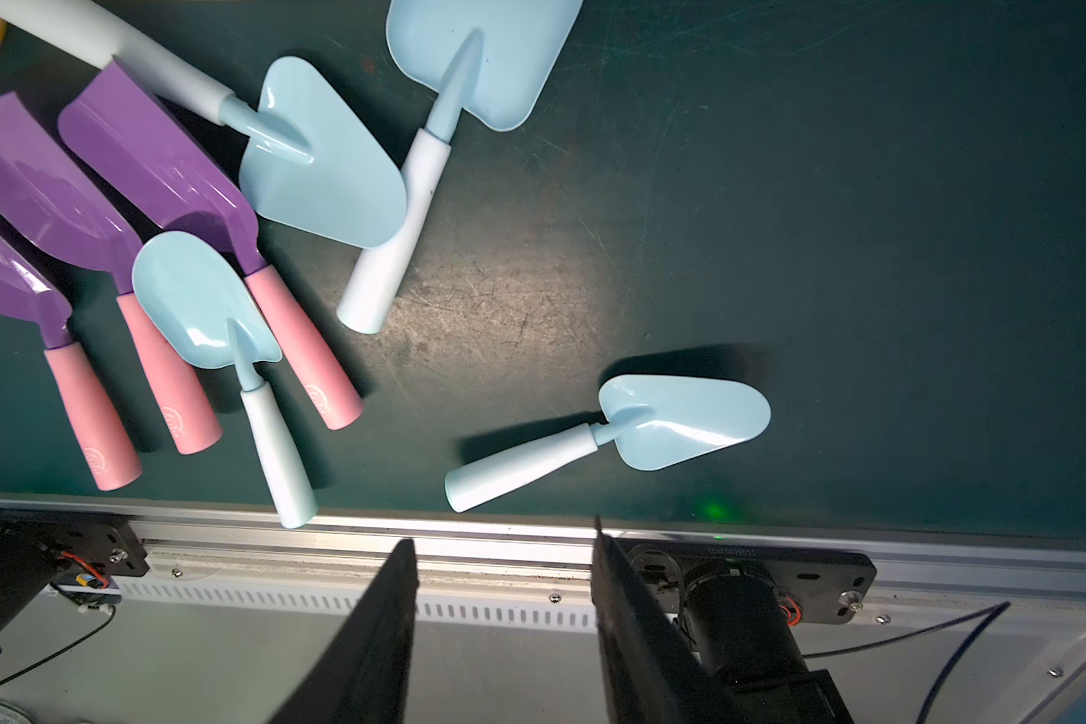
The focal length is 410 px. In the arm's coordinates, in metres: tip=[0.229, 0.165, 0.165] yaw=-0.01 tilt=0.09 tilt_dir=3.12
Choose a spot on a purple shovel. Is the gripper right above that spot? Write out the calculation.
Purple shovel: pixel (27, 184)
Going straight down, the gripper lands at: (526, 297)
Gap right in the picture ≈ -0.261 m
Gap up in the picture ≈ 0.057 m
Picture right, in the arm's axes = (cos(yaw), sin(yaw)) = (cos(-0.01), sin(-0.01)) = (1.000, -0.010)
Picture up, in the arm's axes = (-sin(yaw), cos(yaw)) = (0.010, 1.000)
Move = gap right · picture right + gap up · picture up = -0.261 · (1.000, -0.010) + 0.057 · (0.010, 1.000) = (-0.260, 0.060) m
Target = tip + move = (0.229, 0.165) + (-0.260, 0.060) = (-0.031, 0.225) m
Distance to move = √((-0.260)² + 0.060²) = 0.267 m
Lined up (within 0.02 m)? 0.267 ≥ 0.02, so no
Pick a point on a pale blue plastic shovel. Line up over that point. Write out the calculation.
Pale blue plastic shovel: pixel (675, 417)
Going straight down, the gripper lands at: (526, 297)
Gap right in the picture ≈ 0.092 m
Gap up in the picture ≈ -0.064 m
Picture right, in the arm's axes = (cos(yaw), sin(yaw)) = (cos(-0.01), sin(-0.01)) = (1.000, -0.010)
Picture up, in the arm's axes = (-sin(yaw), cos(yaw)) = (0.010, 1.000)
Move = gap right · picture right + gap up · picture up = 0.092 · (1.000, -0.010) + (-0.064) · (0.010, 1.000) = (0.091, -0.065) m
Target = tip + move = (0.229, 0.165) + (0.091, -0.065) = (0.320, 0.100) m
Distance to move = √(0.091² + (-0.065)²) = 0.112 m
Lined up before moving (within 0.02 m)? 0.112 ≥ 0.02, so no
